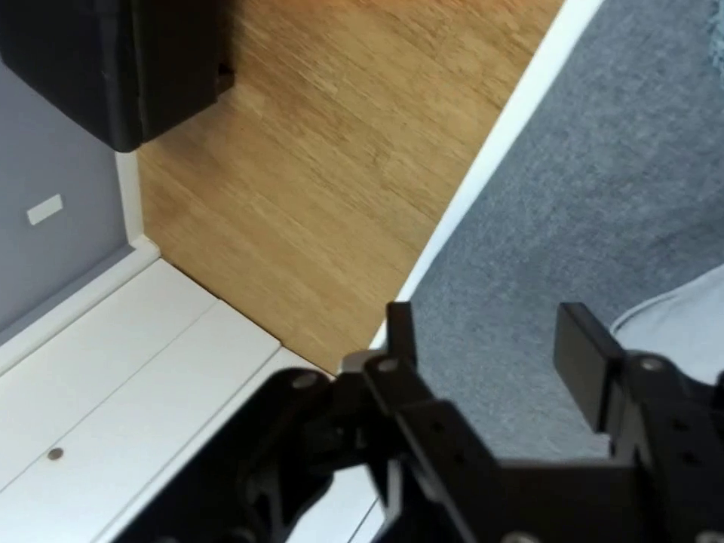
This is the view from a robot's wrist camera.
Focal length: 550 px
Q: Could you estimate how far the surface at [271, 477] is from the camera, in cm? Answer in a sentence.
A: The surface at [271, 477] appears at a camera distance of 9.7 cm.
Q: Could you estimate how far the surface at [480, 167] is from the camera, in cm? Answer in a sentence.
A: The surface at [480, 167] appears at a camera distance of 82.7 cm.
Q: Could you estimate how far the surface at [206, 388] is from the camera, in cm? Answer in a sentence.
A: The surface at [206, 388] appears at a camera distance of 231.6 cm.
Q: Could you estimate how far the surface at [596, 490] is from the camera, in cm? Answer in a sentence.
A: The surface at [596, 490] appears at a camera distance of 8.8 cm.
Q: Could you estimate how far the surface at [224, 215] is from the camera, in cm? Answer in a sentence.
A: The surface at [224, 215] appears at a camera distance of 211.7 cm.
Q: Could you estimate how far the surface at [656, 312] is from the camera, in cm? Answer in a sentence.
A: The surface at [656, 312] appears at a camera distance of 63.9 cm.
